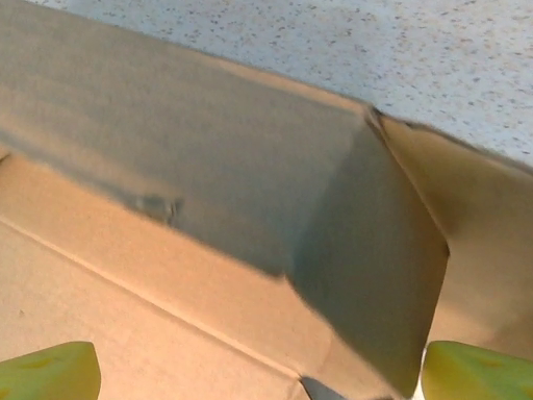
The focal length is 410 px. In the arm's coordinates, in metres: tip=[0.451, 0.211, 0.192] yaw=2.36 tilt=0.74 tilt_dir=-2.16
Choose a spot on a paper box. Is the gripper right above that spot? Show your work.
Paper box: at (213, 219)
Where the gripper would land: (304, 336)
Error right in the image ~ -0.003 m
Error up in the image ~ 0.027 m
Image right, in the arm's axes = (cos(yaw), sin(yaw)) = (cos(2.36), sin(2.36)) = (-0.710, 0.704)
Image up, in the arm's axes = (-sin(yaw), cos(yaw)) = (-0.704, -0.710)
Move = error right * image right + error up * image up = -0.003 * (-0.710, 0.704) + 0.027 * (-0.704, -0.710) = (-0.017, -0.021) m
New position = tip + move = (0.451, 0.211) + (-0.017, -0.021) = (0.434, 0.190) m
Distance to move = sqrt((-0.017)**2 + (-0.021)**2) = 0.027 m
Lined up (within 0.02 m)? 0.027 >= 0.02, so no
